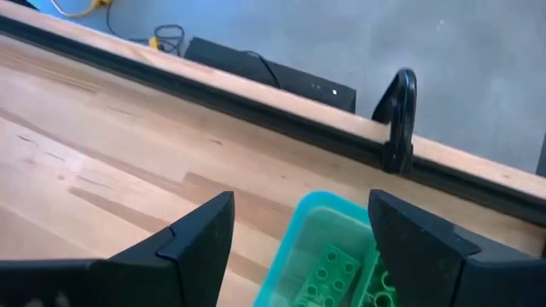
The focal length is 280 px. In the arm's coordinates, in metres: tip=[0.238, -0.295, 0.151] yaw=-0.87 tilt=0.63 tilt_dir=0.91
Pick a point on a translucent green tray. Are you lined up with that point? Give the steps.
Translucent green tray: pixel (317, 216)
Where the gripper would land if lowered straight down: (314, 215)
Gap right in the image ≈ 0.002 m
Gap up in the image ≈ -0.001 m
Image right, in the arm's axes = (cos(yaw), sin(yaw)) = (cos(-0.87), sin(-0.87)) = (0.645, -0.764)
Image up, in the arm's axes = (-sin(yaw), cos(yaw)) = (0.764, 0.645)
Move = gap right × image right + gap up × image up = 0.002 × (0.645, -0.764) + (-0.001) × (0.764, 0.645) = (0.001, -0.002) m
Target = tip + move = (0.238, -0.295) + (0.001, -0.002) = (0.239, -0.297) m
Length of the move = √(0.001² + (-0.002)²) = 0.002 m
Lined up (within 0.02 m)? 0.002 < 0.02, so yes
